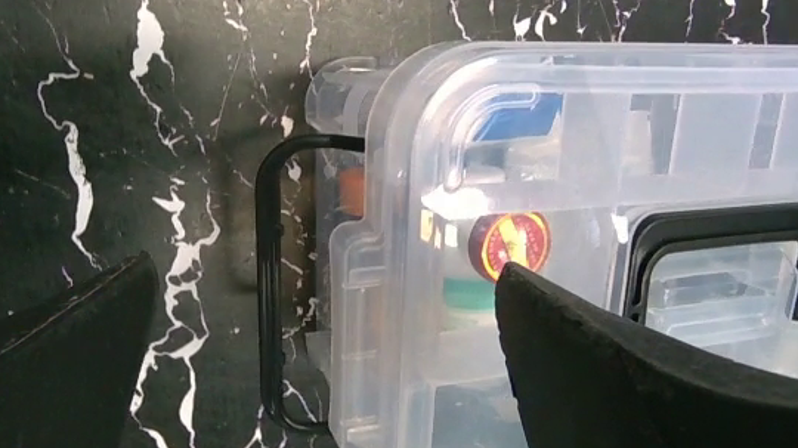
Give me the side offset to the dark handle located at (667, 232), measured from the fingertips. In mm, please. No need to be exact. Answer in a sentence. The left-right offset of the dark handle located at (667, 232) with respect to the end effector is 97 mm to the right.
